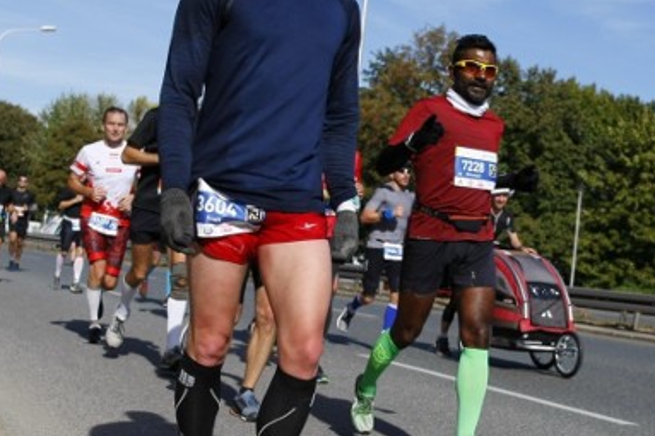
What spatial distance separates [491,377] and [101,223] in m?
3.81

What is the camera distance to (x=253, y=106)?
429 cm

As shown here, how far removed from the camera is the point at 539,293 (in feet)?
42.6

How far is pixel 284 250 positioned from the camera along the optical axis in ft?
14.1

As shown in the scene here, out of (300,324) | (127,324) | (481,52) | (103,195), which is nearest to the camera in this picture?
(300,324)

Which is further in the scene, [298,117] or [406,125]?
[406,125]

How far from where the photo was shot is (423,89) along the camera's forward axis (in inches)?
2301

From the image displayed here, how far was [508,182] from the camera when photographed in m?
7.54

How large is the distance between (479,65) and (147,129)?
9.13ft

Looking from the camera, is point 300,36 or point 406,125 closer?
point 300,36

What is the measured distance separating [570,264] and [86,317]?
209 feet

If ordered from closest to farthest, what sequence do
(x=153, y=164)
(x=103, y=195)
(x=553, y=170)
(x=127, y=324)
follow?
(x=153, y=164) < (x=103, y=195) < (x=127, y=324) < (x=553, y=170)

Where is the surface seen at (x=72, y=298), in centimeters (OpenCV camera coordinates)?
(-356, 114, 1837)

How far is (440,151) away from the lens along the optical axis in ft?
21.2

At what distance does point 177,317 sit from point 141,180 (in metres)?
1.03

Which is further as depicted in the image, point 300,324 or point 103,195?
point 103,195

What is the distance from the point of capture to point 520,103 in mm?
78202

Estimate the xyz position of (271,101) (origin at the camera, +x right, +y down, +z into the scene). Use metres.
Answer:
(-0.18, -0.38, 4.30)

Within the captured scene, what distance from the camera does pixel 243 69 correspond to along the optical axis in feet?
14.1

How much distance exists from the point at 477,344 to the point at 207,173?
2341mm

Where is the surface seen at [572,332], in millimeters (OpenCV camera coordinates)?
(2468, 1154, 12740)

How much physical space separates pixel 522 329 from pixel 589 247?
65.5 meters

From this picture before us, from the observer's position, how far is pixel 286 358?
4297mm
